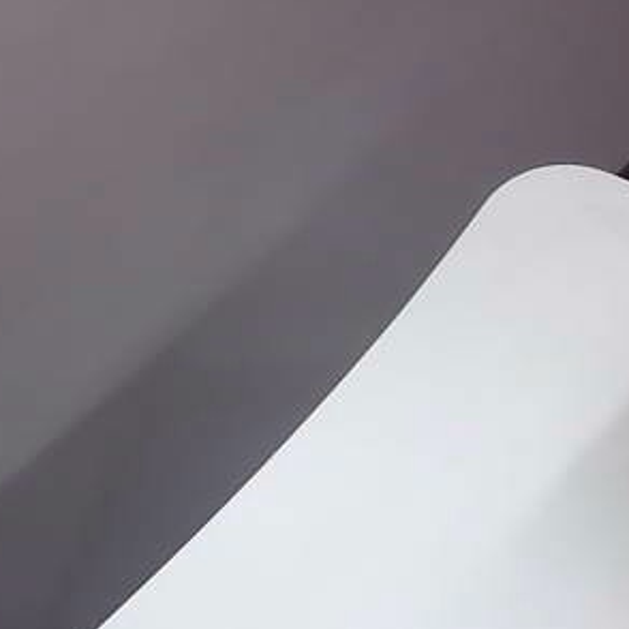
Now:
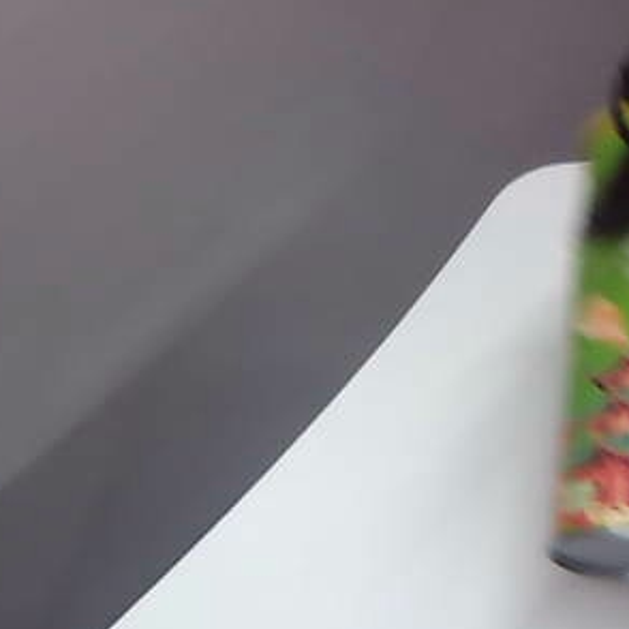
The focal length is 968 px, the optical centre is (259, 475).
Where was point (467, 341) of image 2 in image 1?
[459, 341]
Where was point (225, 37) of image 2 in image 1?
[223, 40]
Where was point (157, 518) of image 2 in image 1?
[155, 516]
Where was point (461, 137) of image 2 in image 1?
[456, 139]
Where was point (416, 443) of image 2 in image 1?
[409, 442]
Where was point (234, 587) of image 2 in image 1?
[230, 583]
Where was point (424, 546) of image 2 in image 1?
[416, 543]
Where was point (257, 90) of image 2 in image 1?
[254, 93]
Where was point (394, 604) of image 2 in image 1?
[387, 599]
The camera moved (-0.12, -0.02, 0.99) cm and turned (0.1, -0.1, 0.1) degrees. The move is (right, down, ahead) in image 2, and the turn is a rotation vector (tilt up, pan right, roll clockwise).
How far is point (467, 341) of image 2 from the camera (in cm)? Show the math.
Match in image 1: (459, 341)
Lens distortion: small
Corrected for the turn = (459, 341) rotated by (-0.1, 0.1, -0.1) degrees = (460, 342)
Parallax in x = 460 − 467 = -7 px, too small to triangulate
Depth by eye ≈ 55.7 cm
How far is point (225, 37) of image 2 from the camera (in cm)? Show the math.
Match in image 1: (223, 40)
Lens distortion: small
Corrected for the turn = (223, 40) rotated by (-0.1, 0.1, -0.1) degrees = (224, 42)
Parallax in y = 42 − 37 = 5 px, too small to triangulate
Depth by eye ≈ 79.1 cm
